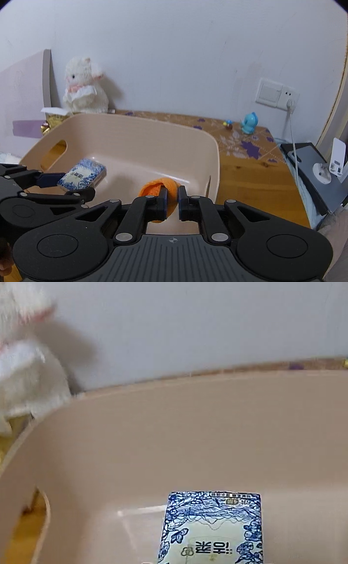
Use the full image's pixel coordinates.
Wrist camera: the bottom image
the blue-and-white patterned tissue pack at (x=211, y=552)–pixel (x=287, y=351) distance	0.450 metres
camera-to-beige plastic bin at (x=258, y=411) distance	0.265 metres
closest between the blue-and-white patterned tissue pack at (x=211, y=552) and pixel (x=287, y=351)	The blue-and-white patterned tissue pack at (x=211, y=552)
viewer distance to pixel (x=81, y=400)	0.262 metres
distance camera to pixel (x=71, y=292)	0.461 metres
